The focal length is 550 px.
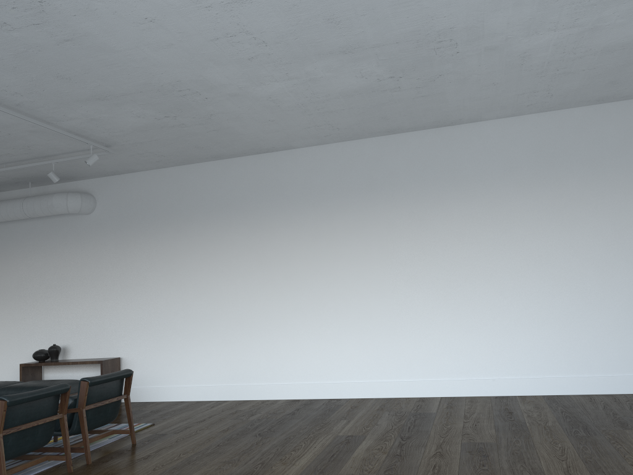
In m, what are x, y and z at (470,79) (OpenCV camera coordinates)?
(1.48, -1.52, 5.27)

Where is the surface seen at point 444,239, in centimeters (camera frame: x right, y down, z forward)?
(154, 3, 659)

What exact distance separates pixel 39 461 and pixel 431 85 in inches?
187

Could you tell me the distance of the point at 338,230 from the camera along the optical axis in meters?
6.97

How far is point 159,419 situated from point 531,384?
13.9 ft

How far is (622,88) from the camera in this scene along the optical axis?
5.80 m

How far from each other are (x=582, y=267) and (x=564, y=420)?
76.6 inches

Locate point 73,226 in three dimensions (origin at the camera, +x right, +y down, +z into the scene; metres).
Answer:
(-3.59, -0.17, 8.11)

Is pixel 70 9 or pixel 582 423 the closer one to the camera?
pixel 70 9

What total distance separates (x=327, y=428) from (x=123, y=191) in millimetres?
4679

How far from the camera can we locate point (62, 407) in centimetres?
439

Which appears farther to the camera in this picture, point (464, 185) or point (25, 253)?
point (25, 253)

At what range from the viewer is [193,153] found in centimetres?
712

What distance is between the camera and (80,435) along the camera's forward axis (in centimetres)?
559

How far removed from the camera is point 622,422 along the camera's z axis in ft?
15.5

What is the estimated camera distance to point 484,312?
6391 millimetres

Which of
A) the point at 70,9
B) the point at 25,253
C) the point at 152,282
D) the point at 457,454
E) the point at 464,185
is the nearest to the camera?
the point at 70,9

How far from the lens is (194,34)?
4.06 m

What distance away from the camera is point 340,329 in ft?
22.5

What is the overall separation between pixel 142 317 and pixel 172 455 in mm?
3331

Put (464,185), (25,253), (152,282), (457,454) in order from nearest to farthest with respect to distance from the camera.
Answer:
(457,454) < (464,185) < (152,282) < (25,253)

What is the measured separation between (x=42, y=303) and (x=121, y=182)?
2.17 metres

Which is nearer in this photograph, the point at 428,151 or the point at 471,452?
the point at 471,452
